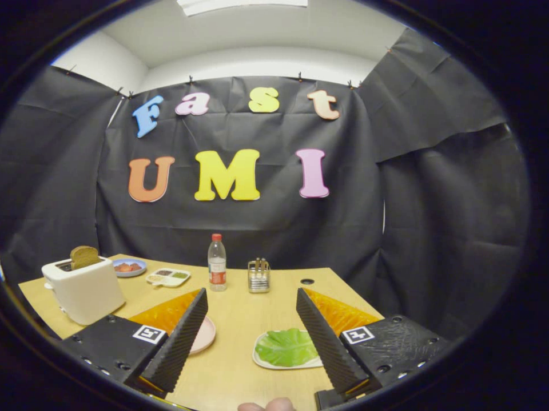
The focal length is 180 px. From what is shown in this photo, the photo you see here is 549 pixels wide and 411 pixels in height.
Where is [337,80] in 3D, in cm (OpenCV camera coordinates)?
(51.9, -111.8, 104.3)

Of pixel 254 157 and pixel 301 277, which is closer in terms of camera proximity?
pixel 301 277

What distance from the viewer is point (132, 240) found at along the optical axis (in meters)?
0.858

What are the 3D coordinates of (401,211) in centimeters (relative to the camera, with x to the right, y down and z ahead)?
(67.2, 3.2, 80.2)

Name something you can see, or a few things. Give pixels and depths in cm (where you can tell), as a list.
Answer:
- toaster (83, 290)
- wooden table (231, 337): 29.6 cm
- divided tray (168, 277): 57.6 cm
- plate (205, 333): 28.2 cm
- rack (258, 276): 56.4 cm
- bread slice (84, 256)

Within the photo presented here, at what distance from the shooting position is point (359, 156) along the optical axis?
978 mm

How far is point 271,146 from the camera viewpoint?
3.274 feet

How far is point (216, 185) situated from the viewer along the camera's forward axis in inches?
37.84

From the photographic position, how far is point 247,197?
97.6cm

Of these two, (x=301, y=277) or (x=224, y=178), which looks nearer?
(x=301, y=277)

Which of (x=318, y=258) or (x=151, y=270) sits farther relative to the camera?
(x=318, y=258)

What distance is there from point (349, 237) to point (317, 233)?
18.9cm

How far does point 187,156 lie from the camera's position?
3.101 ft

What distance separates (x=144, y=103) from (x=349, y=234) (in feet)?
5.817

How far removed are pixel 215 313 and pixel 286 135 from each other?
1040mm

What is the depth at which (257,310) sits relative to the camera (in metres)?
0.433

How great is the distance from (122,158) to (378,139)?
165.0cm

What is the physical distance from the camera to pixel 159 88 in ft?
3.050
